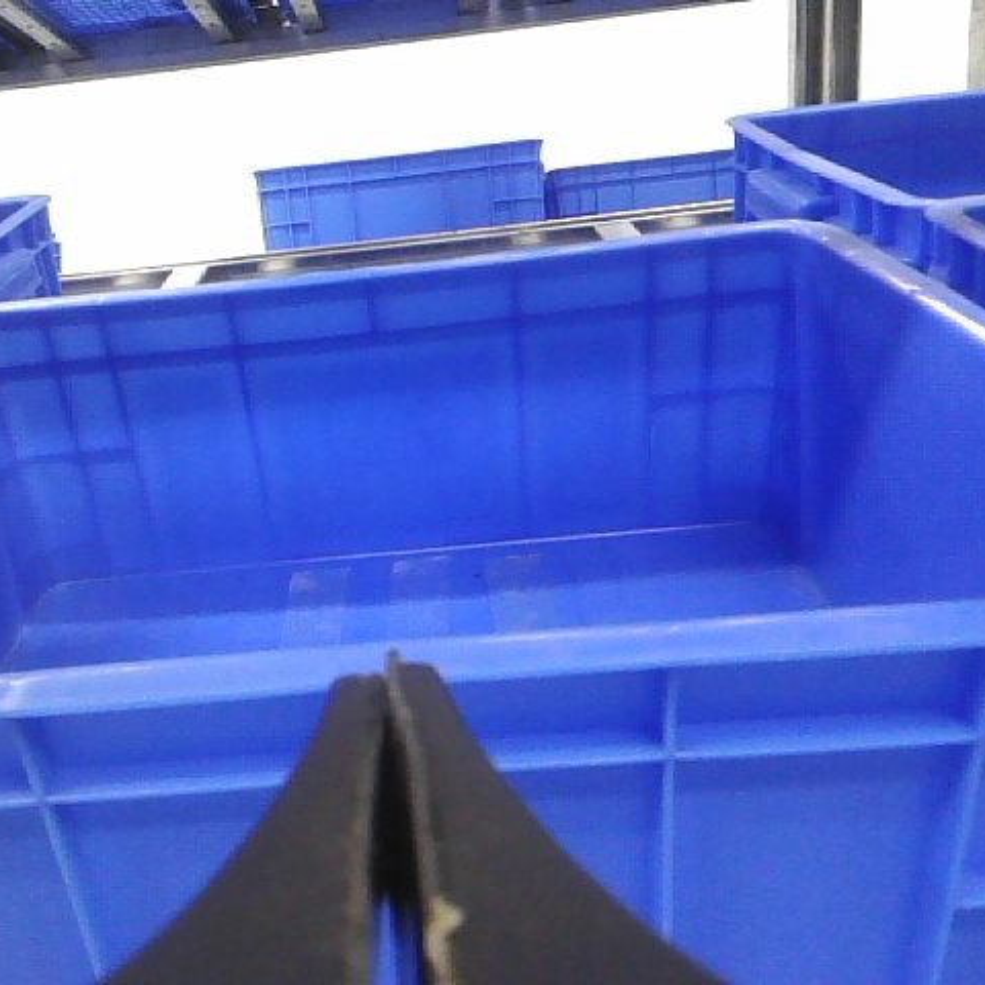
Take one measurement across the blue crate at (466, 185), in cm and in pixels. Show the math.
True span ≈ 39.9 cm
Opposite edges: (262, 211), (541, 179)
Apparent span = √((541 − 262)² + (211 − 179)²) = 281 px
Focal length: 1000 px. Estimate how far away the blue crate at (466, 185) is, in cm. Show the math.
Depth = focal length × true span / apparent span = 1000 × 39.9 / 281 = 142.0 cm
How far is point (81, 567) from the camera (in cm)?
55.1
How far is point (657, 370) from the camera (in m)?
0.49
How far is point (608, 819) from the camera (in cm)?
22.3
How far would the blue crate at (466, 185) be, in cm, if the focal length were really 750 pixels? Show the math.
Depth = focal length × true span / apparent span = 750 × 39.9 / 281 = 106.5 cm
